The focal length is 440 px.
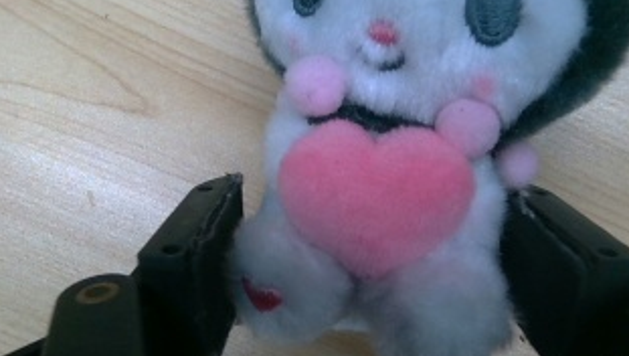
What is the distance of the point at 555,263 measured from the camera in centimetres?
6.9

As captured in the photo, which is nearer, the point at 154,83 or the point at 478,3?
the point at 478,3

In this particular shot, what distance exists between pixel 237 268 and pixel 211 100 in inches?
2.39

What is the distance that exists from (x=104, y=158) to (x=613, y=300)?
119mm

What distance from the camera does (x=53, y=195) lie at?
12.2 centimetres

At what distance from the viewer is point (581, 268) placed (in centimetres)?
6.3

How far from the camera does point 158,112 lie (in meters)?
0.119

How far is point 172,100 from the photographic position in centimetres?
11.9

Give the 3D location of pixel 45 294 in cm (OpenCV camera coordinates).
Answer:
(-7.5, 3.3, 12.4)

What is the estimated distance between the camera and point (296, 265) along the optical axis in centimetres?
7.4

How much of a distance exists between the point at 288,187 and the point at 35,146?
3.58 inches

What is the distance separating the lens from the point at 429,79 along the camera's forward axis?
6.9 cm

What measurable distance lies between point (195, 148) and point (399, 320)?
0.074 metres

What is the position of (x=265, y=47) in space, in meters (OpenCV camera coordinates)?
(-0.009, -0.025, 0.085)

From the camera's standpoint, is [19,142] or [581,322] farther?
[19,142]

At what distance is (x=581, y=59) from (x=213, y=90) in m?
0.085

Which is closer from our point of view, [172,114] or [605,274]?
[605,274]

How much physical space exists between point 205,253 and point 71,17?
0.087 m

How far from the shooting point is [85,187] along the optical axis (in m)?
0.121

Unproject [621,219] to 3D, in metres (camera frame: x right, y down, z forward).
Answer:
(0.082, 0.011, 0.113)

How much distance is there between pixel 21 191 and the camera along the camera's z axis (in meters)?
0.123
